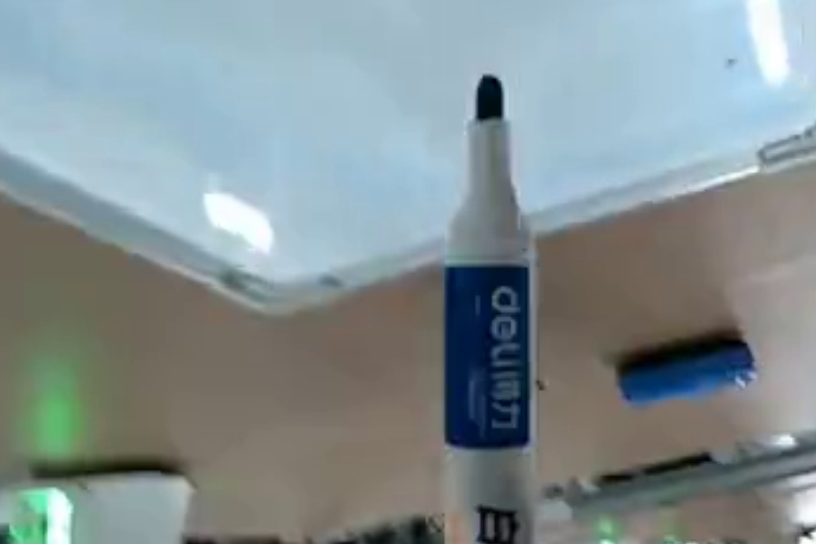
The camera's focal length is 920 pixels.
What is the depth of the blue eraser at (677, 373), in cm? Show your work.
Real size ≈ 10.6 cm
Edges: (621, 386), (751, 357)
Apparent size = √((751 - 621)² + (386 - 357)²) = 133 px
Distance from the camera = focal length · real size / apparent size = 920 · 10.6 / 133 = 73.3 cm
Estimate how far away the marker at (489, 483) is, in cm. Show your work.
Real size ≈ 1.3 cm
Edges: (445, 483), (530, 483)
Apparent size = 530 - 445 = 85 px
Distance from the camera = focal length · real size / apparent size = 920 · 1.3 / 85 = 14.1 cm
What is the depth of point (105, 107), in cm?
29.0
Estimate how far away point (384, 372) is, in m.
0.650
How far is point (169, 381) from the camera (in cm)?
58.9
